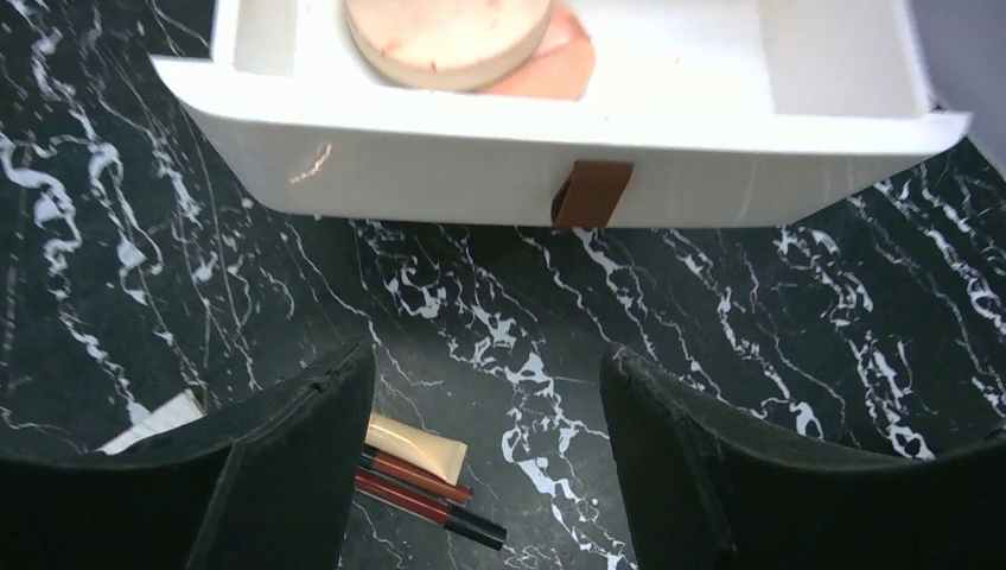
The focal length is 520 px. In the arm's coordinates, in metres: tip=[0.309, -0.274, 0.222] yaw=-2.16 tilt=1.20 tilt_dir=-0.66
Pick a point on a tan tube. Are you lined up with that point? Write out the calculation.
Tan tube: pixel (416, 445)
Spot straight below the gripper: (436, 410)
Offset right in the image ≈ -0.012 m
Offset up in the image ≈ -0.022 m
Image right, in the arm's axes = (cos(yaw), sin(yaw)) = (cos(-2.16), sin(-2.16)) = (-0.556, -0.831)
Image up, in the arm's axes = (-sin(yaw), cos(yaw)) = (0.831, -0.556)
Move = offset right × image right + offset up × image up = -0.012 × (-0.556, -0.831) + (-0.022) × (0.831, -0.556) = (-0.012, 0.022) m
Target = tip + move = (0.309, -0.274) + (-0.012, 0.022) = (0.297, -0.252) m
Length of the move = √((-0.012)² + 0.022²) = 0.025 m
Lined up (within 0.02 m)? 0.025 ≥ 0.02, so no
